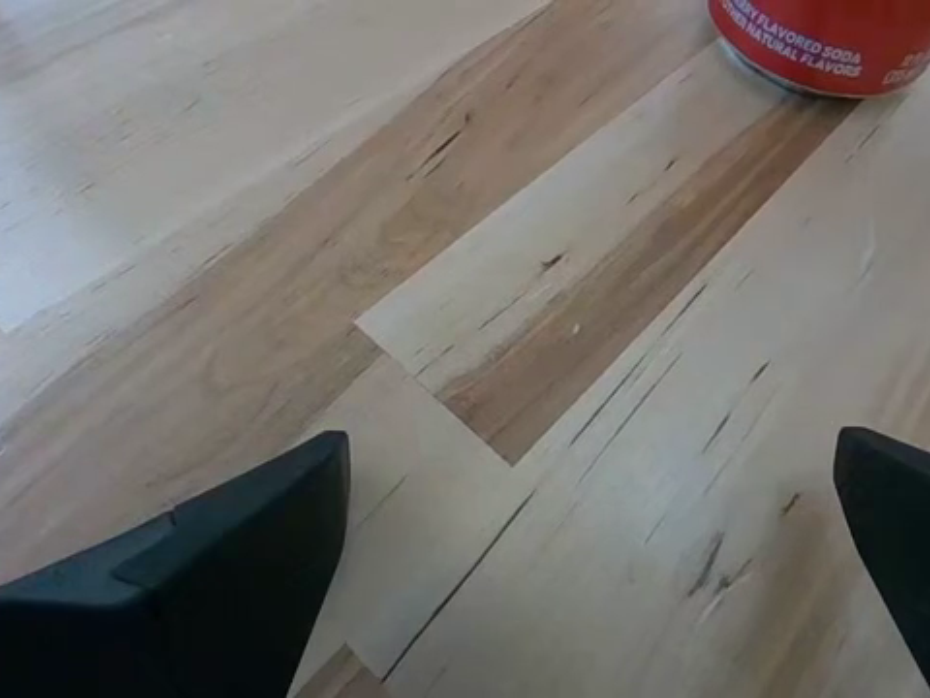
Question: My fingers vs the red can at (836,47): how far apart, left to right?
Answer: 0.065 metres to the right

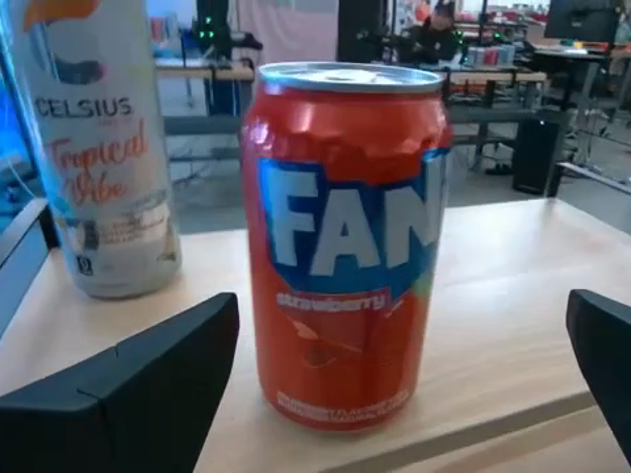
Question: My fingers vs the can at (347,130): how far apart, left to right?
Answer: 0.014 metres to the left

